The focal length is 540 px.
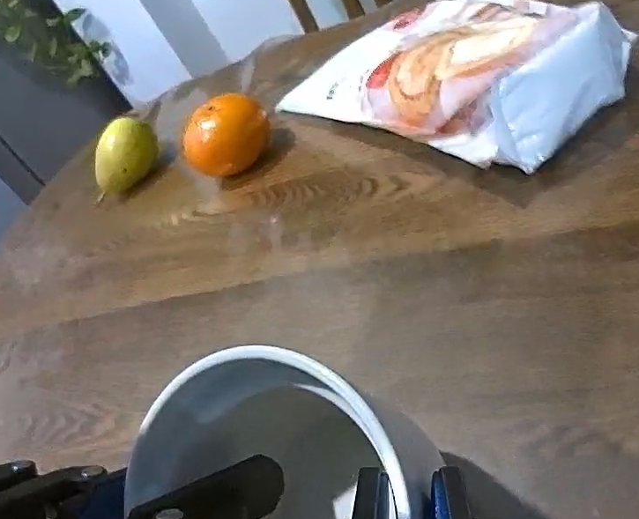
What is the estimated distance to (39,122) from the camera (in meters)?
1.216

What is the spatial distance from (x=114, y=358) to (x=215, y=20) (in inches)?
51.67

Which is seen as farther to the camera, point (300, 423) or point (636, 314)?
point (636, 314)

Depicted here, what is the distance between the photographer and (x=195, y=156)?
14.28 inches

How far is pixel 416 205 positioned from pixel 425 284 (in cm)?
5.4

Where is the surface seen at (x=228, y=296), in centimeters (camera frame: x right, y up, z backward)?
(-5.0, -1.9, -29.7)

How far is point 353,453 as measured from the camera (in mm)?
159

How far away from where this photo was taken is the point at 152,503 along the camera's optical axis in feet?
0.389

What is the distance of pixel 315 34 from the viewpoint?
0.508m

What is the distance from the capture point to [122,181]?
0.442 m

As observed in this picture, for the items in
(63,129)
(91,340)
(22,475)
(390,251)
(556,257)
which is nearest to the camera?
(22,475)

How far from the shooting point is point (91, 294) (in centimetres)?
37.9

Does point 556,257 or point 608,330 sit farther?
point 556,257

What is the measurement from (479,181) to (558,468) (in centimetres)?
15.4

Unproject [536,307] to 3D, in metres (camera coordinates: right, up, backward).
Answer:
(0.086, -0.018, -0.203)

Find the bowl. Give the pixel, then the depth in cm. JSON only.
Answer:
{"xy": [248, 428], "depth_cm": 15.4}

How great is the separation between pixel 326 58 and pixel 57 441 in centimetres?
36.3

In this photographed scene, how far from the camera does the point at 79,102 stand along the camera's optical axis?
1.332 metres
